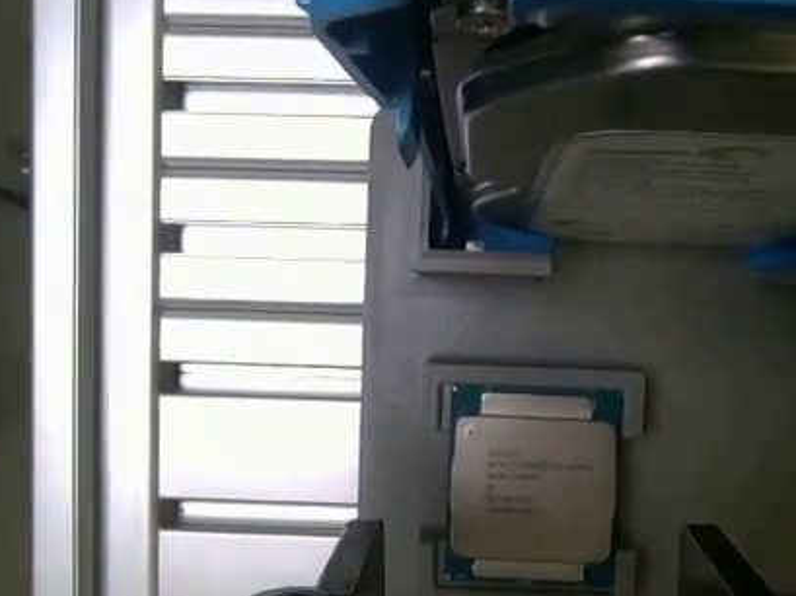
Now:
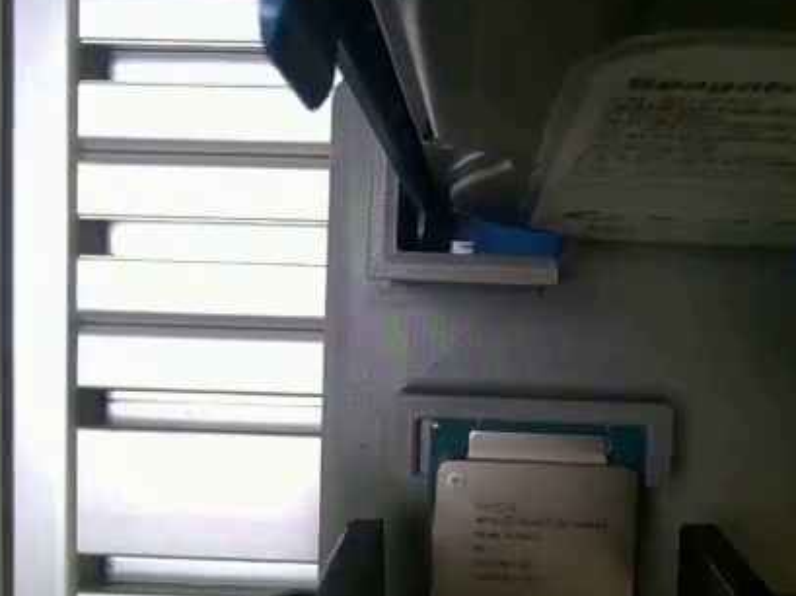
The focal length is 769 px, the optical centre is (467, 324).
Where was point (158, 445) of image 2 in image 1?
[226, 408]
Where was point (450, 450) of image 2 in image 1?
[466, 408]
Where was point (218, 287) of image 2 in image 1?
[276, 279]
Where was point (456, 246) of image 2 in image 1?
[469, 245]
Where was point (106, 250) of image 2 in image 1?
[180, 249]
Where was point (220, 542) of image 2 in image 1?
[276, 488]
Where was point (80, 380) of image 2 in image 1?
[162, 355]
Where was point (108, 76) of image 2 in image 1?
[183, 107]
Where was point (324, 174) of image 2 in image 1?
[363, 187]
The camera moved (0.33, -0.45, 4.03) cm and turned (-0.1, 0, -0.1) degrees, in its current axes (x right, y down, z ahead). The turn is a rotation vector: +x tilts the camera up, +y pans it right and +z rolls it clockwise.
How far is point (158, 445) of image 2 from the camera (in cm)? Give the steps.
In image 1: (226, 408)
Lens distortion: small
Without the rotation = (226, 408) rotated by (0.1, 0, 0.1) degrees = (226, 406)
Disparity in x = 226 - 158 = 68 px
Pixels from centre = 226 - 467 = -241 px
Depth = (focal length × move right - pixels from centre × move ahead) / disparity = (769 × 0.33 - (-241) × 4.03) / 68 = (253.77 - (-971.23)) / 68 = 1225 / 68 = 18.0 cm
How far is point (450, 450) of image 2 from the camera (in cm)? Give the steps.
In image 1: (466, 408)
Lens distortion: small
Without the rotation = (466, 408) rotated by (0.1, 0, 0.1) degrees = (466, 407)
Disparity in y = 407 - 450 = -43 px
Pixels from centre = 407 - 324 = 83 px
Depth = (focal length × move down - pixels from centre × move ahead) / disparity = (769 × (-0.45) - 83 × 4.03) / (-43) = (-346.05 - 334.49) / (-43) = -680.54 / (-43) = 15.8 cm
